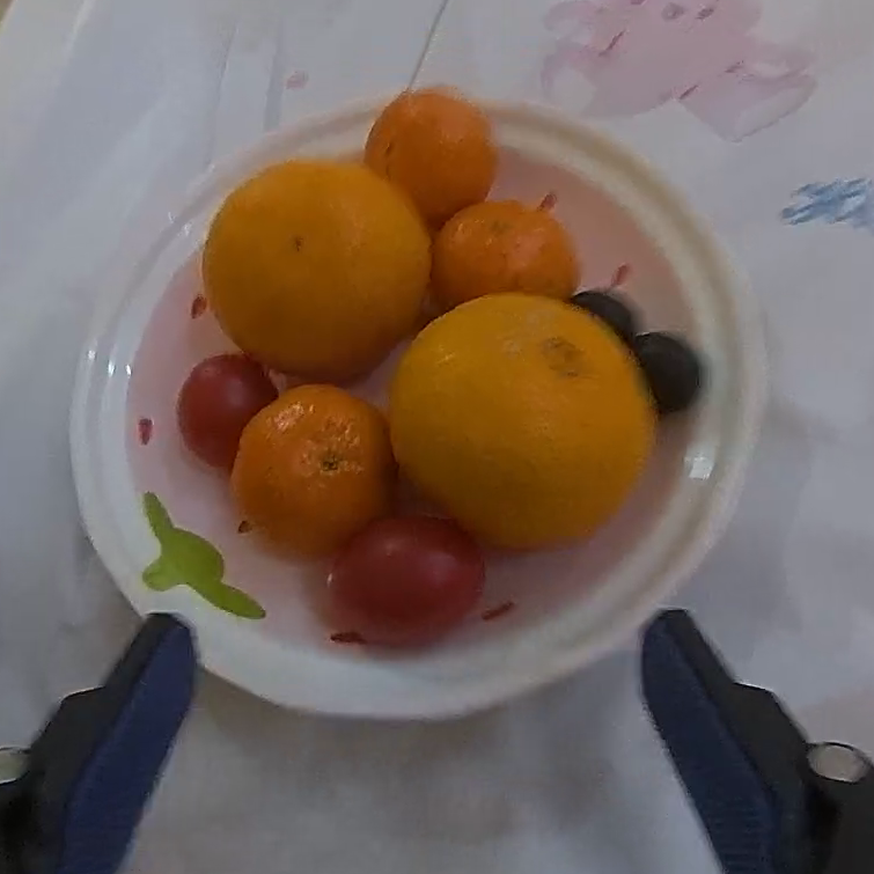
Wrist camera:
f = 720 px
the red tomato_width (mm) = 38
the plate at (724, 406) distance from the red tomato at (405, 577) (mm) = 90
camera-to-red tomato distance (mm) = 161
